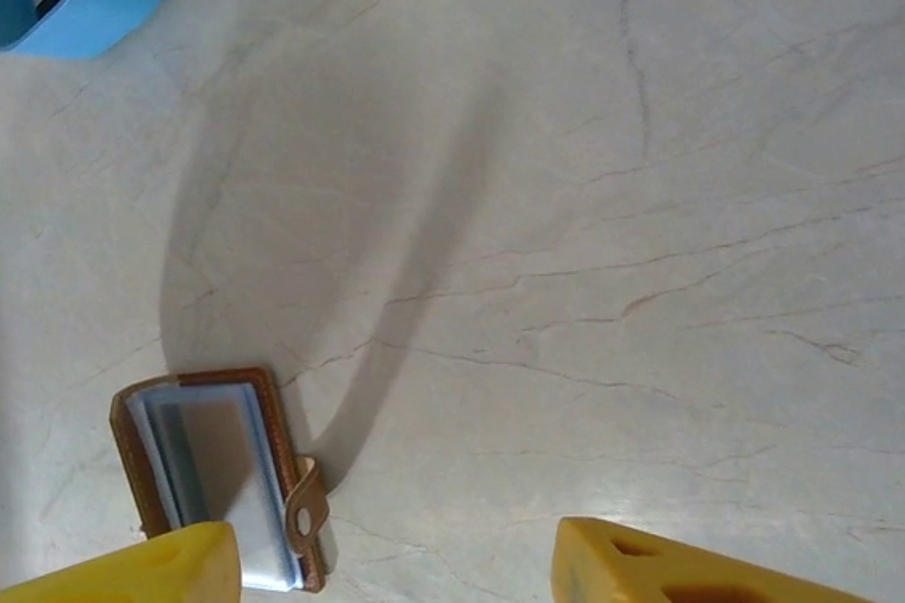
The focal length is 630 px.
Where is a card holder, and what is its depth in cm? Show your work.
Location: (204, 445)
Edges: (192, 374), (259, 587)
Span in the image = sqrt((259 - 192)**2 + (587 - 374)**2) = 223 px
True span ~ 10.2 cm
Distance from the camera = focal length * true span / span in the image = 630 * 10.2 / 223 = 28.8 cm
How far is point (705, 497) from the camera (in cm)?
18.8
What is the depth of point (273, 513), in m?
0.270
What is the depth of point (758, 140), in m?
0.163
